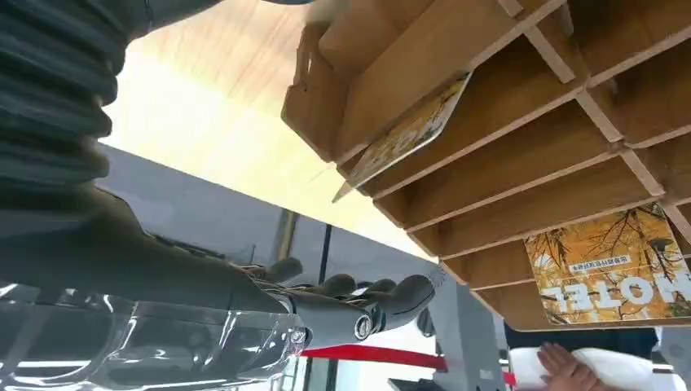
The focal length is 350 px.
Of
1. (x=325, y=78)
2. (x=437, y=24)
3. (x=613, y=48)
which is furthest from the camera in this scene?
(x=325, y=78)

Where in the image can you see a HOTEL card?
(606, 265)

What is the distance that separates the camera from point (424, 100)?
0.411 ft

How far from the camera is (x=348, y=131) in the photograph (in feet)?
0.55

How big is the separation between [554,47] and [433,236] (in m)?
0.11

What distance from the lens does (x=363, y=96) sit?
0.564 ft

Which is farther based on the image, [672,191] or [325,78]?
[325,78]

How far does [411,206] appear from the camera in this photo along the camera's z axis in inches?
7.03

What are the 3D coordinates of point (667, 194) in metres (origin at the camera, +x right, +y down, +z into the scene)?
(0.105, -0.001, 0.113)

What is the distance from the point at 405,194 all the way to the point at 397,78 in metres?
0.06

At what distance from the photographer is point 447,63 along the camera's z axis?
11.9 cm

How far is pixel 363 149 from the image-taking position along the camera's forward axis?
158 millimetres

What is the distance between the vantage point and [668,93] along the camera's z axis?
0.10m

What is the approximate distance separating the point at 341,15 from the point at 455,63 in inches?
3.09

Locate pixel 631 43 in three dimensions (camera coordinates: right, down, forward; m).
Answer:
(0.075, -0.041, 0.091)

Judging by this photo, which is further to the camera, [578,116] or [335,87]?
[335,87]

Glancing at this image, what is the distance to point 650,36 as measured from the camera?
88 millimetres

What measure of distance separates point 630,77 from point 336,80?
12.5 centimetres
